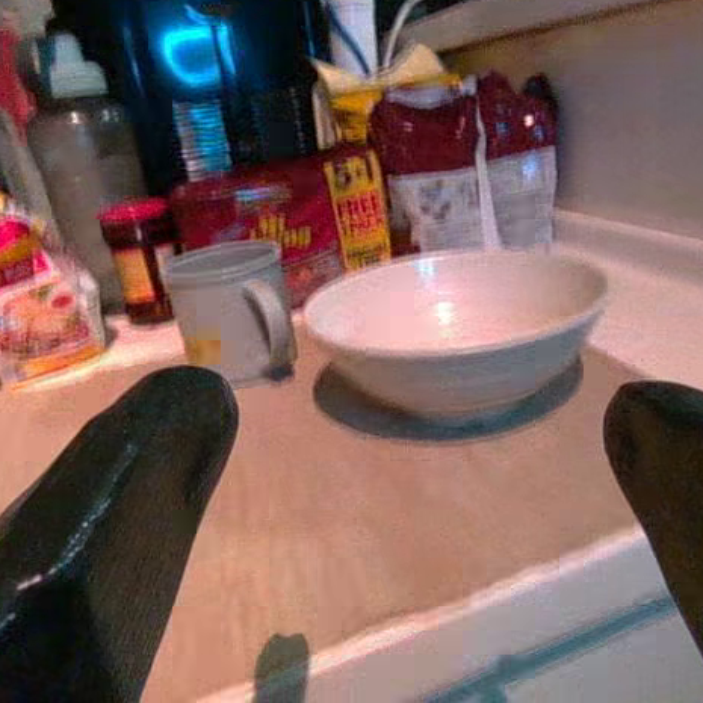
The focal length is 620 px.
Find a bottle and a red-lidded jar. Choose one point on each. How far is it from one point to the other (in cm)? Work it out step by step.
Bottle: at (82, 135), depth ≈ 53.5 cm
Red-lidded jar: at (139, 230), depth ≈ 52.0 cm
Offset in the image plane ≈ 10.3 cm
Depth offset = 53.5 - 52.0 = 1.5 cm
Distance = sqrt(offset in the image plane^2 + depth offset^2) = sqrt(10.3^2 + 1.5^2) = 10.4 cm
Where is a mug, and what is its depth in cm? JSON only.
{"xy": [230, 295], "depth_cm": 36.6}
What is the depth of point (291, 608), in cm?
22.4
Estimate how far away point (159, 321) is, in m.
0.546
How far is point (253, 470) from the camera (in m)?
0.306
